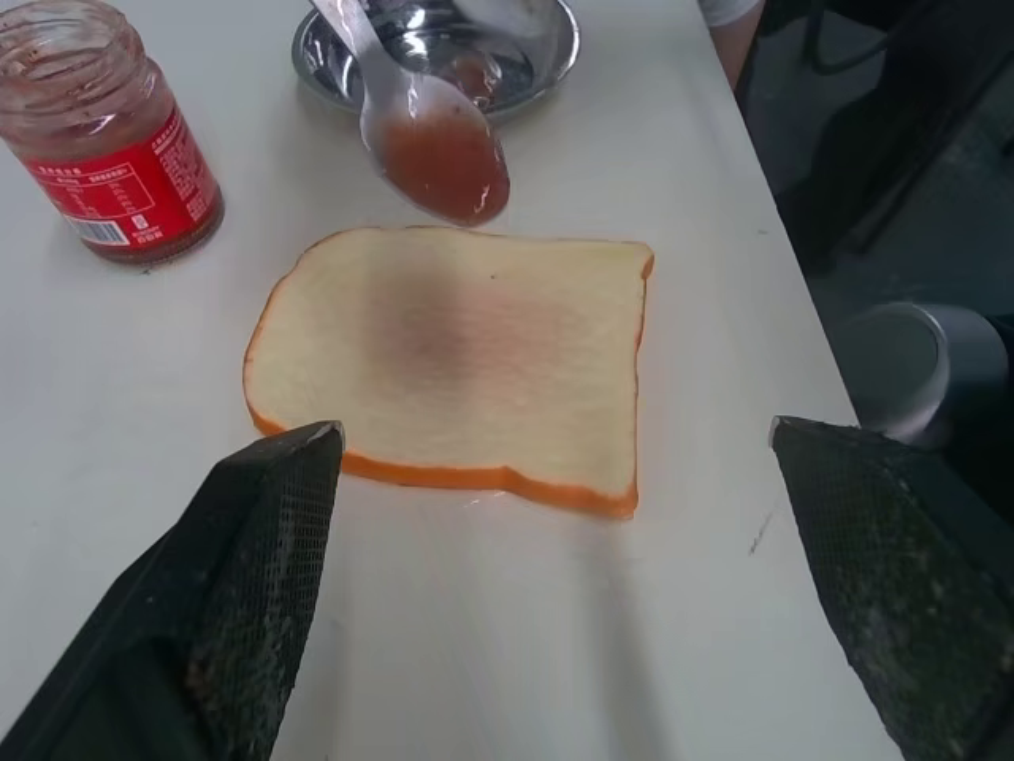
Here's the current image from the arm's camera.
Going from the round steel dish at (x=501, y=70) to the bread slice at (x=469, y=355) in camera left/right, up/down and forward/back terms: 1.0 centimeters left, 15.0 centimeters down and 10.4 centimeters back.
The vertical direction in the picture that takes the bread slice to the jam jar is up.
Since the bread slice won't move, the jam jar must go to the right in the image to meet it.
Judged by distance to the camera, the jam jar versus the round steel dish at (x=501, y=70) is closer.
